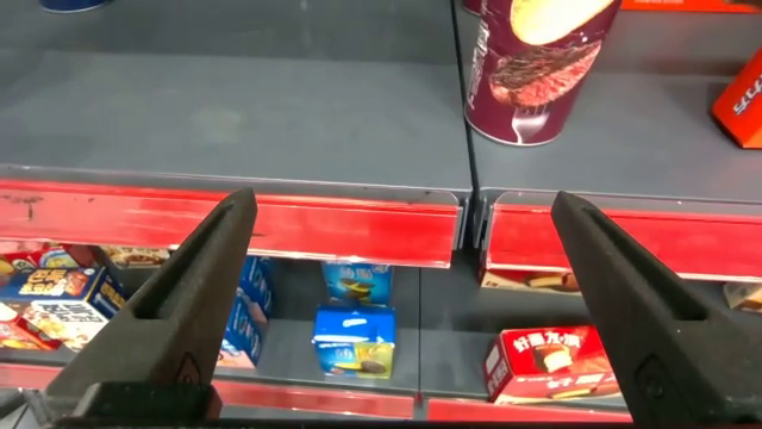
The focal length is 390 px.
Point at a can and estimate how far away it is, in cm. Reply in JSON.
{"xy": [541, 35], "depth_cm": 18.8}
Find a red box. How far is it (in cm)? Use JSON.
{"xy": [545, 362], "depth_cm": 44.1}
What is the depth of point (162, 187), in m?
0.233
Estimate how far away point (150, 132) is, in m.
0.256
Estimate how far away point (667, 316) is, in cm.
7.8
